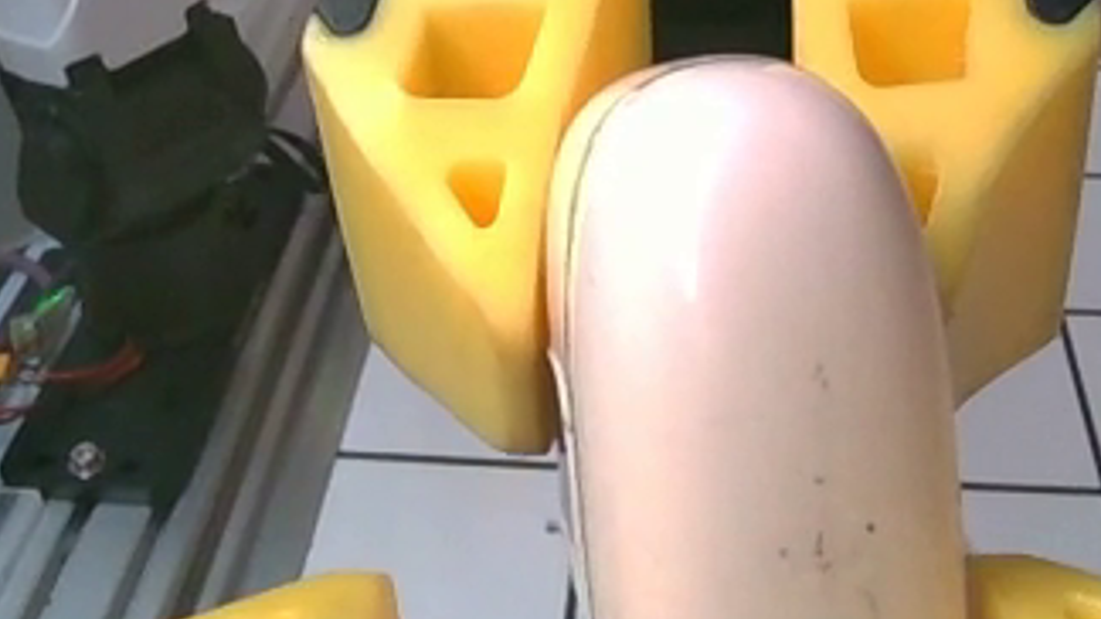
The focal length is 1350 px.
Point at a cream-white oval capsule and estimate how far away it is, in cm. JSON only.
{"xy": [752, 362], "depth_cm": 7.4}
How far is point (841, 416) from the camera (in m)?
0.07
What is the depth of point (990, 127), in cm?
10.3
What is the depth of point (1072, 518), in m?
0.50
